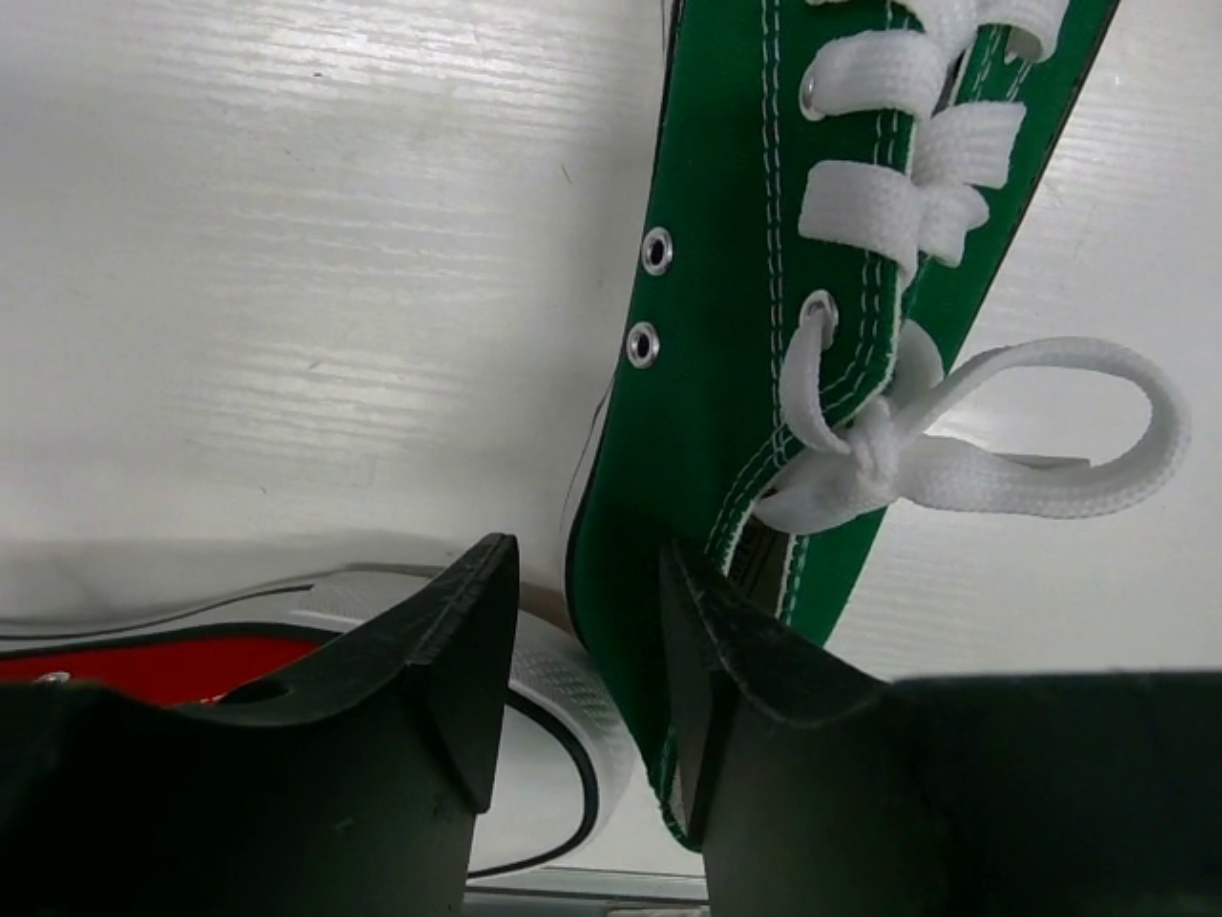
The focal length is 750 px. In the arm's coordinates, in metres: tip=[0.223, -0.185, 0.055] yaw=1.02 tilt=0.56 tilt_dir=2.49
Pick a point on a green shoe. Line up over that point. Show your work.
Green shoe: at (854, 148)
Where the gripper would land: (586, 529)
Error right in the image ~ 0.039 m
Error up in the image ~ 0.072 m
Image right, in the arm's axes = (cos(yaw), sin(yaw)) = (cos(1.02), sin(1.02)) = (0.523, 0.852)
Image up, in the arm's axes = (-sin(yaw), cos(yaw)) = (-0.852, 0.523)
Move = error right * image right + error up * image up = 0.039 * (0.523, 0.852) + 0.072 * (-0.852, 0.523) = (-0.041, 0.071) m
Goal = tip + move = (0.223, -0.185) + (-0.041, 0.071) = (0.182, -0.114) m
Distance to move = sqrt((-0.041)**2 + 0.071**2) = 0.082 m
Lined up before the move (within 0.02 m)? 0.082 >= 0.02, so no
